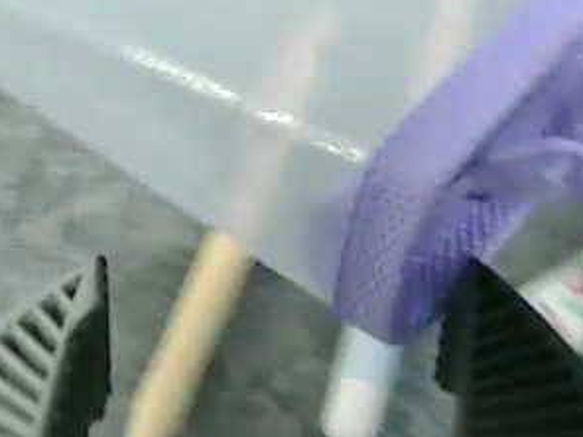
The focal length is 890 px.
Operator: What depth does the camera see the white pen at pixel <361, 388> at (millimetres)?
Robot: 216
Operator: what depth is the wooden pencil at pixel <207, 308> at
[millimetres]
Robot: 220
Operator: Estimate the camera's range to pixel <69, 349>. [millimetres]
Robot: 103
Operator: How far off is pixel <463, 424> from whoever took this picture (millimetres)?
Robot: 94
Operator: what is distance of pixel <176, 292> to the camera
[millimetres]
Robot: 227
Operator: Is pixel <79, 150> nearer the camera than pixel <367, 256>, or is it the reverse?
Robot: pixel <367, 256>
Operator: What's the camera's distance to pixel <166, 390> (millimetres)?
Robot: 210
